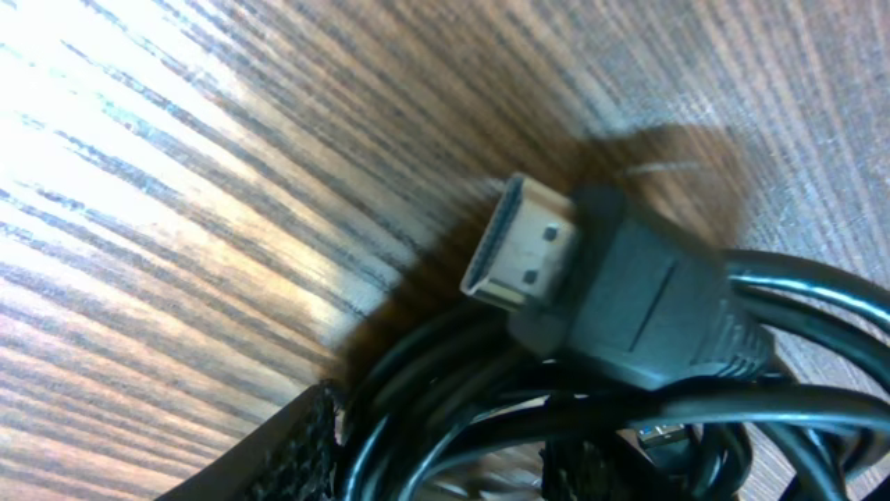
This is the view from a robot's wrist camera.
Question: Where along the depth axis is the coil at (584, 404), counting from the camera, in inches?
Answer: 3.0 inches

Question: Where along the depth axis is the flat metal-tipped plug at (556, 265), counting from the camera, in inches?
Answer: 2.4 inches

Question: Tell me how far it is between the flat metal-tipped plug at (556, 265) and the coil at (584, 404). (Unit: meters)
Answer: 0.029 meters

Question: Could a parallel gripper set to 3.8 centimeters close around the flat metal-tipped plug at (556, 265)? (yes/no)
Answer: yes

